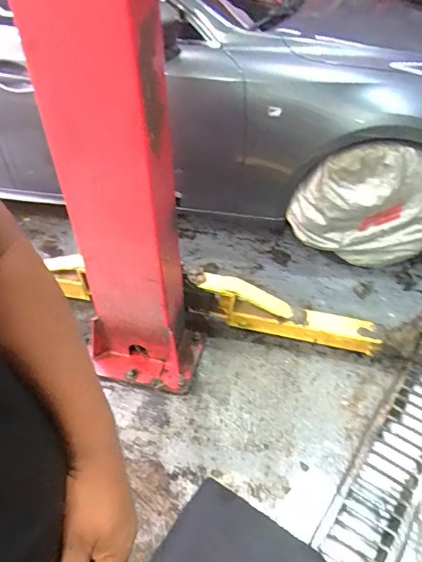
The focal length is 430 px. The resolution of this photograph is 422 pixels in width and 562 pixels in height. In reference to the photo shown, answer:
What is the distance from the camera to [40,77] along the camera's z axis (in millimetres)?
1068

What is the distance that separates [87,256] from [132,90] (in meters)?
0.56

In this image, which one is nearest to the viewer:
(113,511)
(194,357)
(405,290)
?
(113,511)

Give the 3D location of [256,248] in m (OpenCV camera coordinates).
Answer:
(0.234, -0.166, 2.222)

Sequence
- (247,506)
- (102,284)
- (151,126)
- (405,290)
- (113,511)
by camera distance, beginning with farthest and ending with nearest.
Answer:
1. (405,290)
2. (102,284)
3. (247,506)
4. (151,126)
5. (113,511)

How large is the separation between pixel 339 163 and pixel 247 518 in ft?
4.60

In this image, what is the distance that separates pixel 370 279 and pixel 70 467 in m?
1.84

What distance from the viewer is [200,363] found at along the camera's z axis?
1663 millimetres

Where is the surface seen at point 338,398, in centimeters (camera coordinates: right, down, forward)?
(45.9, 42.3, 154.7)

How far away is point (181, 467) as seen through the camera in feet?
4.51

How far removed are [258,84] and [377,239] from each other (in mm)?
836

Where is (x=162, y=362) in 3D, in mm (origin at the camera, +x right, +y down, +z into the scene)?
(-183, 310, 1637)

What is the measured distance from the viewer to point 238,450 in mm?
1410

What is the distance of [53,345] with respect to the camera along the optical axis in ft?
1.34

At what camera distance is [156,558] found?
117.7cm

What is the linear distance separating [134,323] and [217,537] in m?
0.72

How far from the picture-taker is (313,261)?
2.15 meters

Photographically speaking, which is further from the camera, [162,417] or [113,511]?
[162,417]

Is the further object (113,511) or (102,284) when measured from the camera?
(102,284)

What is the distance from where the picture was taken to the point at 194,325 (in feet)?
6.09

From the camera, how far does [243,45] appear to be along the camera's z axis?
162.0 cm

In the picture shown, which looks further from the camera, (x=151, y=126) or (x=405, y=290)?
(x=405, y=290)

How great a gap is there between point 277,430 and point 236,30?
1.49 m
